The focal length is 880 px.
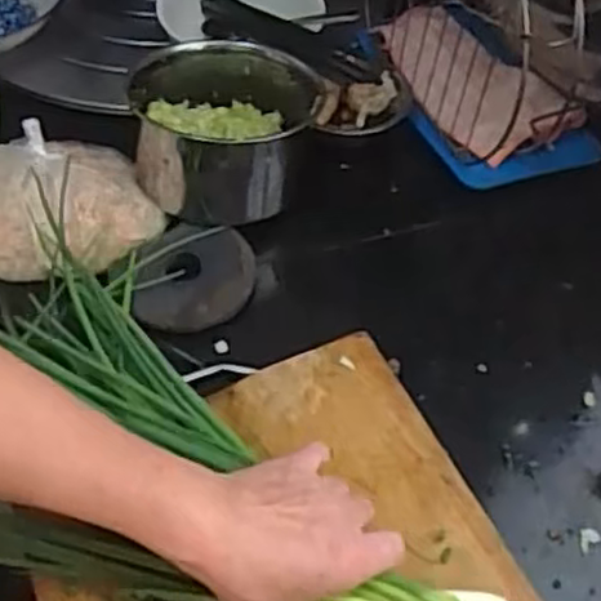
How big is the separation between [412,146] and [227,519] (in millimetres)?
474

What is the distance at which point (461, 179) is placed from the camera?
82.6cm

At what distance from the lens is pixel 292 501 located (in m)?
0.512

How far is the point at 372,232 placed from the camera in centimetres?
80.0

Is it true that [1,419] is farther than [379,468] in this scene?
No

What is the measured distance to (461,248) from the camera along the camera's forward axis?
2.579 ft

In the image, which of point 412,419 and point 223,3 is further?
point 223,3

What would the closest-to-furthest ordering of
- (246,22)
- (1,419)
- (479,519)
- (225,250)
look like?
(1,419)
(479,519)
(225,250)
(246,22)

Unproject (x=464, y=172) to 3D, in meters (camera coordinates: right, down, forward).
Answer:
(0.153, -0.122, 0.823)

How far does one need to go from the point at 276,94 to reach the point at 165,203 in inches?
6.20

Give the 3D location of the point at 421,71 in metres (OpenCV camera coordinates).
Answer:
(0.128, -0.243, 0.915)

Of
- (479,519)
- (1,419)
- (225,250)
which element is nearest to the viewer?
(1,419)

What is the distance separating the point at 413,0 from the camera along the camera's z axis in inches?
36.95

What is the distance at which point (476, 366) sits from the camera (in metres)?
0.723

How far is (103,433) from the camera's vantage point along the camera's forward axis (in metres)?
0.472

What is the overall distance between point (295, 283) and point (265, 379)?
120mm

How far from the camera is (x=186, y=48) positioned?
81.4 centimetres

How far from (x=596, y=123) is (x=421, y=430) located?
0.388 meters

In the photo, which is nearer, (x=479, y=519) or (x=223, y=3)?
(x=479, y=519)

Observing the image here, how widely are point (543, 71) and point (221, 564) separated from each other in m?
0.578

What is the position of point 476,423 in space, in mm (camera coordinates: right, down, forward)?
(132, 90, 698)

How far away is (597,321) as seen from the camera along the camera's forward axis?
0.735m

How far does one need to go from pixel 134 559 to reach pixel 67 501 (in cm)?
12.9
